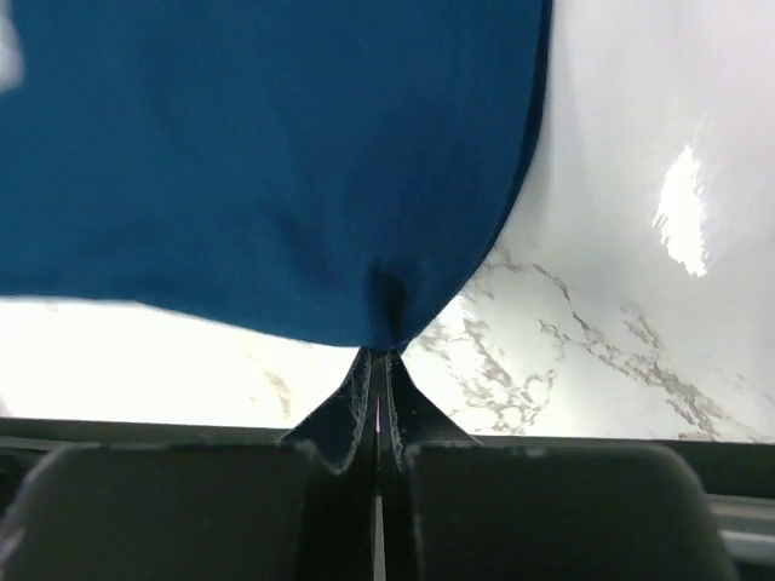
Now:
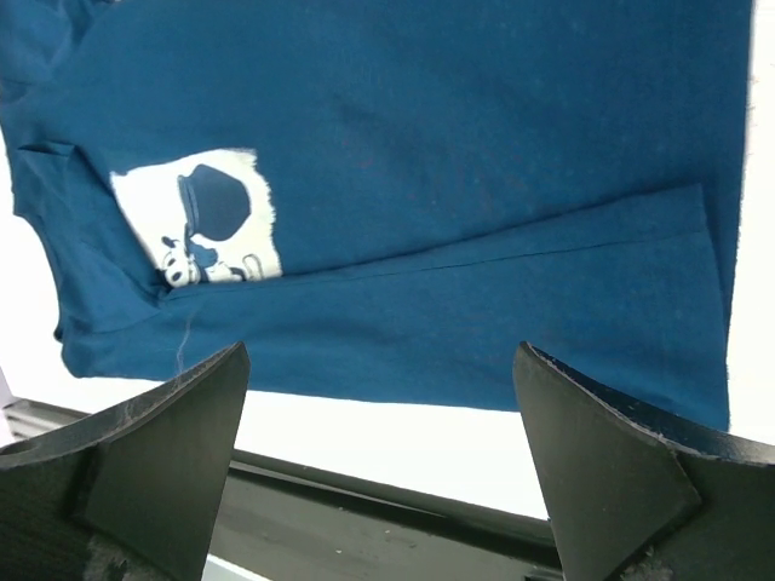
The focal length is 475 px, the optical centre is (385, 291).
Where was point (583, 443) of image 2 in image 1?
on the gripper
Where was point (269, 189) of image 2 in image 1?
out of view
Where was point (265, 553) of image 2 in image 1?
hidden
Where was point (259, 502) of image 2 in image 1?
hidden
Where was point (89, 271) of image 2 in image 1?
out of view
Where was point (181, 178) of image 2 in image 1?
out of view
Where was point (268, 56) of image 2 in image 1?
out of view
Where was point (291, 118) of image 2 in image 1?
out of view
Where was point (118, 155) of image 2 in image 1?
out of view
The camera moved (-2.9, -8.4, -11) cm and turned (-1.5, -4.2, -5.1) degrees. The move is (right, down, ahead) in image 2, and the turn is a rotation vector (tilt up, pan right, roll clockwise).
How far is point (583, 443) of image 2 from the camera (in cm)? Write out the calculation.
Same point in image 1: it moves with the camera, so can't triangulate
Estimated depth ≈ 9.9 cm
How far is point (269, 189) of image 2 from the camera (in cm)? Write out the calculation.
Same point in image 1: out of view, so can't triangulate
Estimated depth ≈ 32.4 cm
